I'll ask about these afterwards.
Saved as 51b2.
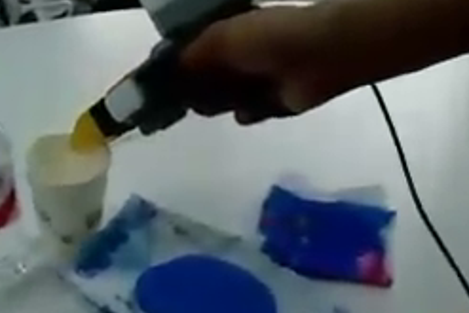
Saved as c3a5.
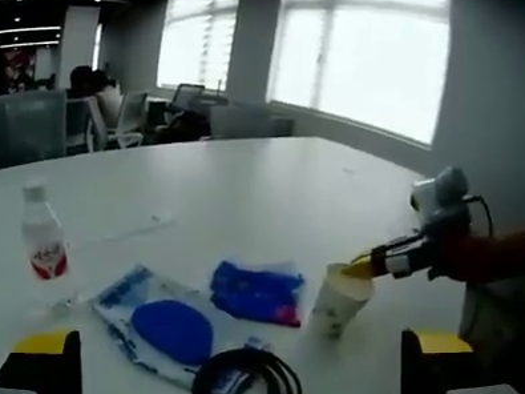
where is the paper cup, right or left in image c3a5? right
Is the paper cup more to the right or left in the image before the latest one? left
